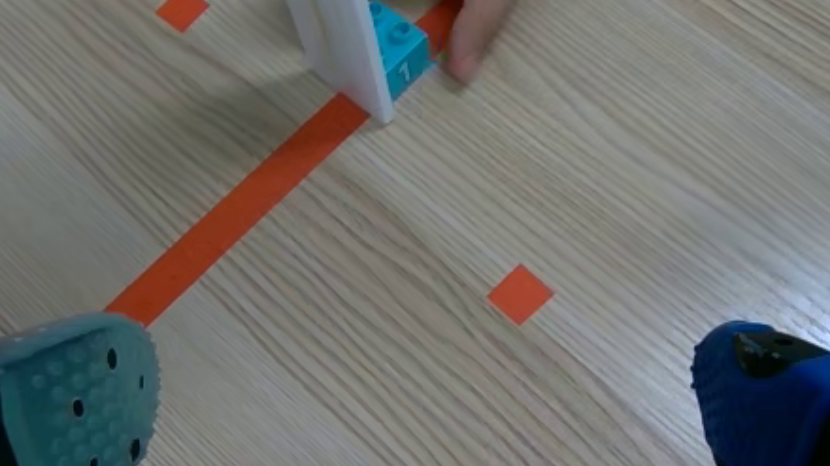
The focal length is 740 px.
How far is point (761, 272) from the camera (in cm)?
29.7
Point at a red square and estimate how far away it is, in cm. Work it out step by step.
Pixel: (517, 295)
Endpoints: (503, 312), (536, 279)
Apparent size = √((536 − 503)² + (312 − 279)²) = 47 px
Actual size ≈ 1.9 cm
Depth = focal length × actual size ÷ apparent size = 740 × 1.9 ÷ 47 = 29.9 cm
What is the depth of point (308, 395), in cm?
29.2
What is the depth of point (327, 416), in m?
0.290
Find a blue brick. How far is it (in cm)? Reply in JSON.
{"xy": [400, 40], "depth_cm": 31.8}
